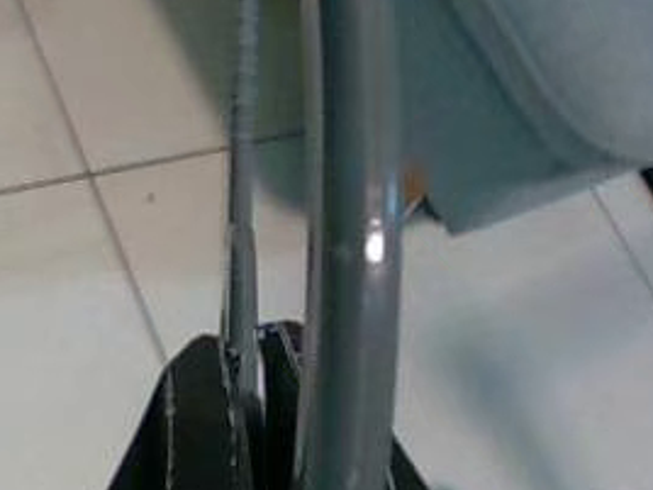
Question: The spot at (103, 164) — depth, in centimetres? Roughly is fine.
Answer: Roughly 91cm.

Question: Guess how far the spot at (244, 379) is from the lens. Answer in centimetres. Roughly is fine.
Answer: Roughly 9cm.

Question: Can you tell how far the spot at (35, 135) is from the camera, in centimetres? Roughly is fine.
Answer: Roughly 89cm.

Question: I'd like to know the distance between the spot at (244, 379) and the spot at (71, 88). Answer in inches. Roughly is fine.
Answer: Roughly 35in.

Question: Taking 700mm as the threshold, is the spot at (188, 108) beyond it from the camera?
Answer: Yes.

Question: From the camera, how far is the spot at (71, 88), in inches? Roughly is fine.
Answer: Roughly 37in.

